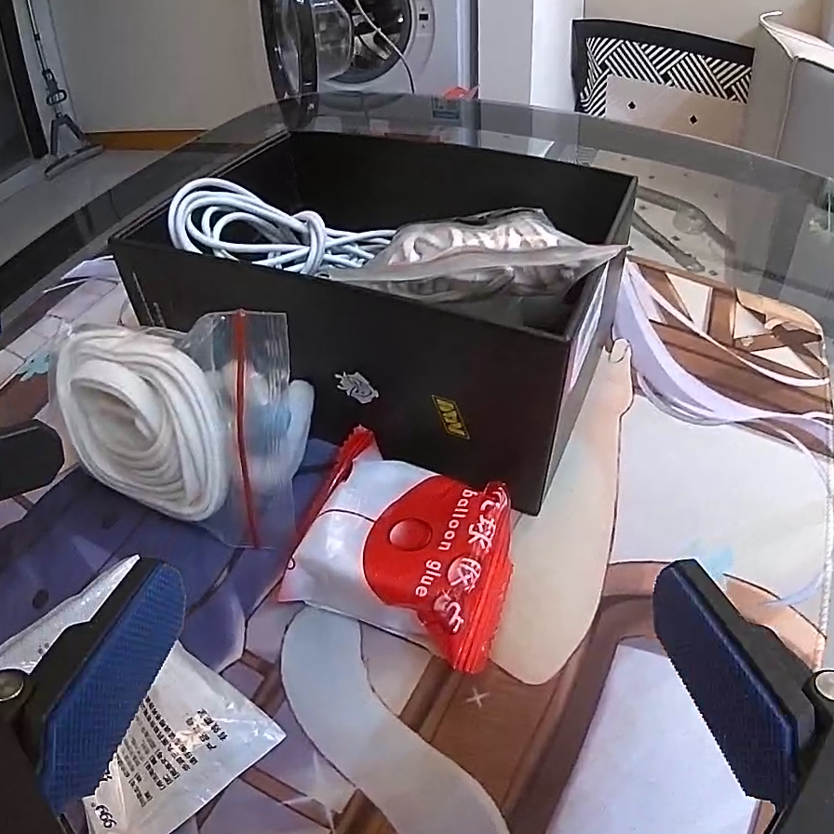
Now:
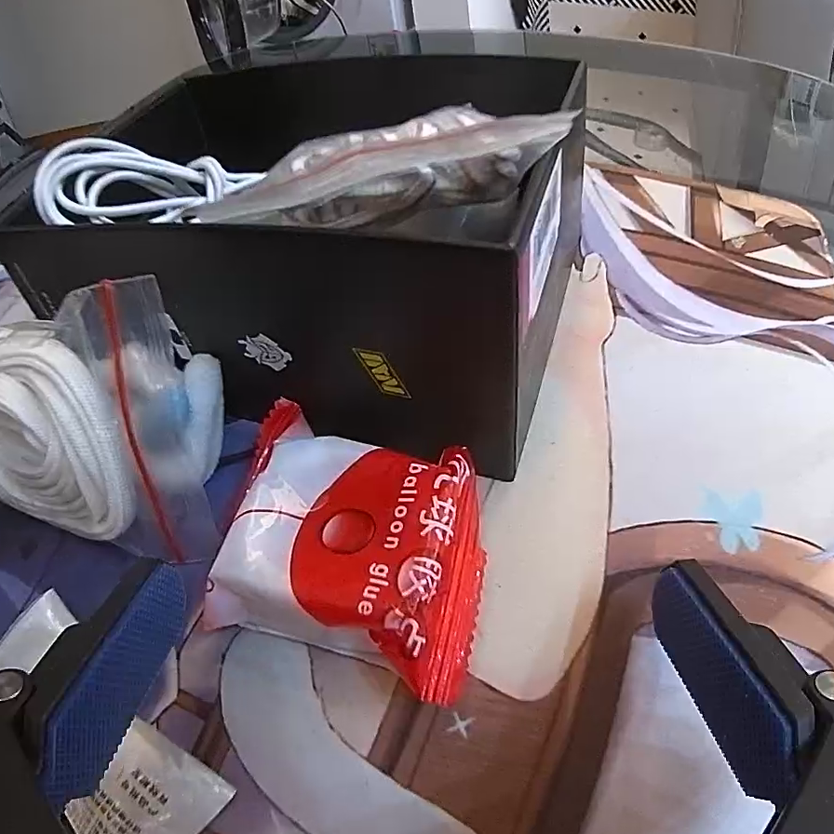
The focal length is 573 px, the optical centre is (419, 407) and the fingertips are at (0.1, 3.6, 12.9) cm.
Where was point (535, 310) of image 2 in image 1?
[573, 385]
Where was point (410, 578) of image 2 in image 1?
[457, 573]
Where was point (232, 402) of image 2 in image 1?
[313, 423]
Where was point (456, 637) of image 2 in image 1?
[484, 625]
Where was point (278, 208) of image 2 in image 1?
[390, 280]
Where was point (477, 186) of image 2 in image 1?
[542, 284]
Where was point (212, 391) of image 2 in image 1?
[306, 411]
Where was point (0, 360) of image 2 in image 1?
[123, 356]
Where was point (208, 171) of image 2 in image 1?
[311, 224]
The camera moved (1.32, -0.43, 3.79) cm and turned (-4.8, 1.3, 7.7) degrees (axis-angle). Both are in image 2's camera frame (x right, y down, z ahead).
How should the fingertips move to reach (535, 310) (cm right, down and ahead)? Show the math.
Same point in image 1: (573, 385)
Lens distortion: too large to triangulate
Depth by eye ≈ 12.5 cm
Right of the camera = (x - centre x) × depth / focal length = (535 - 419) × 12.5 / 573 = 2.5 cm
Down from the camera = (y - centre y) × depth / focal length = (310 - 407) × 12.5 / 573 = -2.1 cm
From the fingertips = (right, down, depth) - fingertips = (2.5, -2.1, 12.5) - (0.1, 3.6, 12.9) = (2.4, -5.7, -0.4) cm
Between the fingers? no
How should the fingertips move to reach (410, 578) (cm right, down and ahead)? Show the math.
Same point in image 1: (457, 573)
Lens distortion: small
Corrected for the turn = (457, 573) rotated by (4.8, -1.3, -7.7) degrees = (462, 516)
Shift in y = 516 - 578 = -62 px
Pixels from centre = 516 - 407 = 109 px
Depth = (focal length × move down - pixels from centre × move ahead) / shift = (573 × (-0.43) - 109 × 3.79) / (-62) = (-246.39 - 413.11) / (-62) = -659.5 / (-62) = 10.6 cm
Right of the camera = (x - centre x) × depth / focal length = (410 - 419) × 10.6 / 573 = -0.2 cm
Down from the camera = (y - centre y) × depth / focal length = (578 - 407) × 10.6 / 573 = 3.2 cm
From the fingertips = (right, down, depth) - fingertips = (-0.2, 3.2, 10.6) - (0.1, 3.6, 12.9) = (-0.3, -0.4, -2.3) cm
Between the fingers? yes
